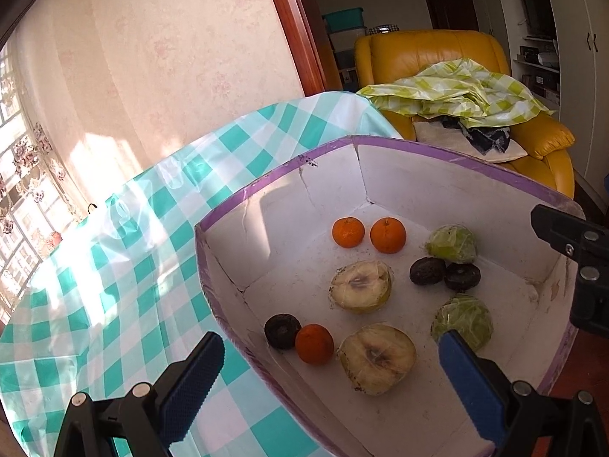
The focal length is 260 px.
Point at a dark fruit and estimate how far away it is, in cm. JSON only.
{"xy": [427, 271], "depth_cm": 25.3}
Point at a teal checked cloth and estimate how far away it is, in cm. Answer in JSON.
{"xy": [116, 306], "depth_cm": 40.4}
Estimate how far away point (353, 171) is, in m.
0.36
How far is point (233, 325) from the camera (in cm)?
17.1
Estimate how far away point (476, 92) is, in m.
0.76
